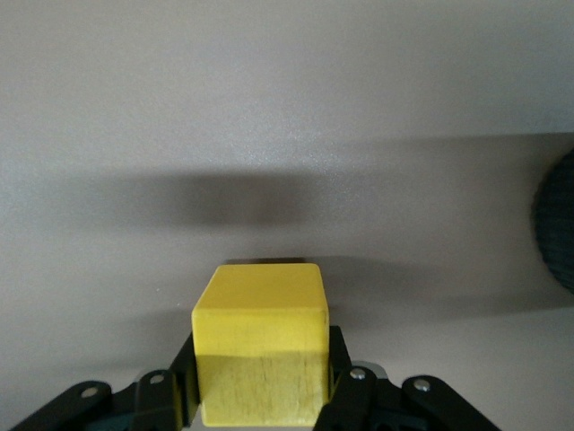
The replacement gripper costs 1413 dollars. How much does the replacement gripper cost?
The replacement gripper costs 1413 dollars.
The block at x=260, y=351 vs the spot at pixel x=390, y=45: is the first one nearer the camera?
Yep
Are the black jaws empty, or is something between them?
Something is between them
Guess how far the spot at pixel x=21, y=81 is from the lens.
The camera is 17.4 centimetres from the spot at pixel x=21, y=81.
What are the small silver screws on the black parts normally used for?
Fastening parts together
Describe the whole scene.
A yellow block sits between the black jaws of a gripper at the bottom of the photo, in front of a plain grey surface. Soft shadows fall across the surface, and part of a dark, rounded object shows at the right edge.
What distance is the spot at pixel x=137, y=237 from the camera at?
Depth: 18.3 centimetres.
